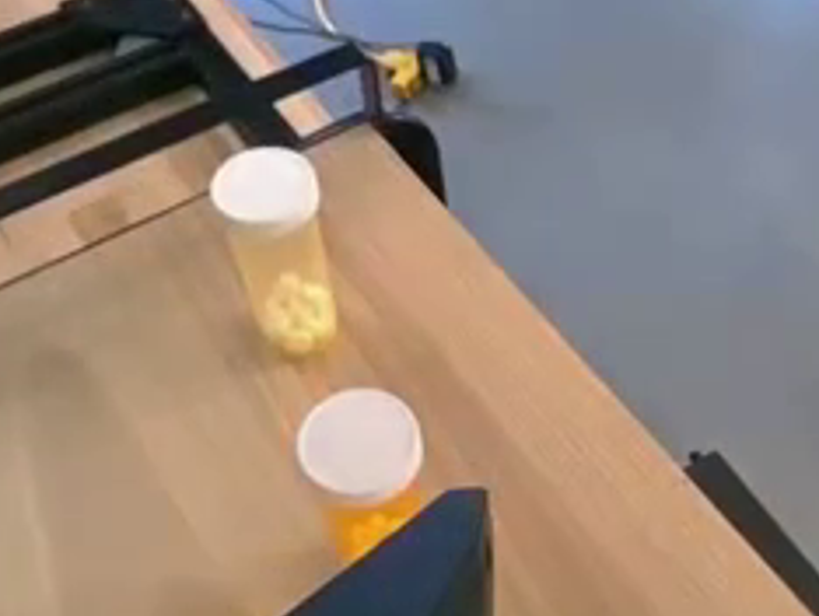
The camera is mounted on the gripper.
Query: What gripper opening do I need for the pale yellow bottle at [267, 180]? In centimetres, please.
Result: approx. 2.5 cm
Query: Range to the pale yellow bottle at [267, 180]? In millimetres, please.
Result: approx. 290 mm
